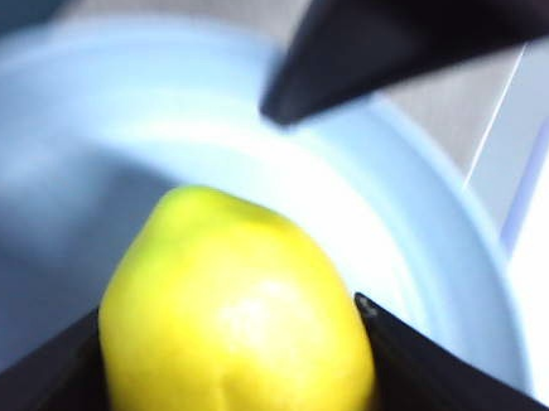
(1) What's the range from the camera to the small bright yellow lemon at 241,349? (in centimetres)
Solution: About 9.1 cm from the camera.
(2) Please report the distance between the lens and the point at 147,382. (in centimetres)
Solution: 9.3 cm from the camera.
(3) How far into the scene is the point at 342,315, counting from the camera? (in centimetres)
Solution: It's roughly 10.4 cm from the lens.
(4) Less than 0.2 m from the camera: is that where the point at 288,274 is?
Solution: Yep.
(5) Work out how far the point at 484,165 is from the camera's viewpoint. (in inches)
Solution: 13.5 in.
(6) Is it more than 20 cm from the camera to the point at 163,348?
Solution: Nope.
